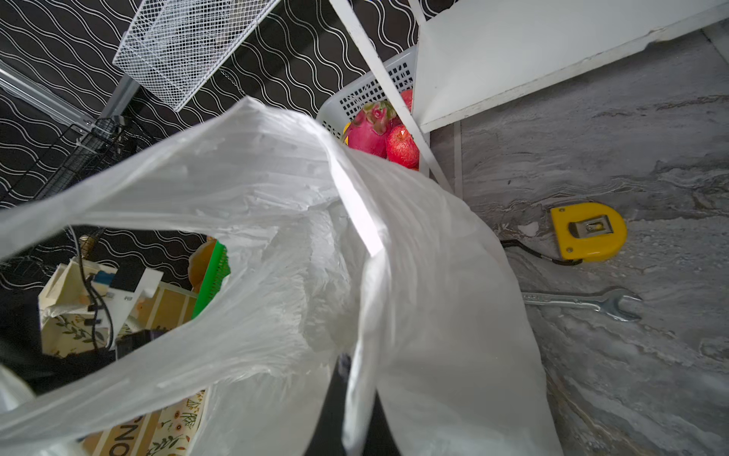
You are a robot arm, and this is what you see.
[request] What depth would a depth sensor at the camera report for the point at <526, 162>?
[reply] 35.3 centimetres
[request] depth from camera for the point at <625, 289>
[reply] 24.1 centimetres
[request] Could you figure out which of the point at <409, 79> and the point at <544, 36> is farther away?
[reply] The point at <409, 79>
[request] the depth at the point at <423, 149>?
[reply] 29.2 centimetres
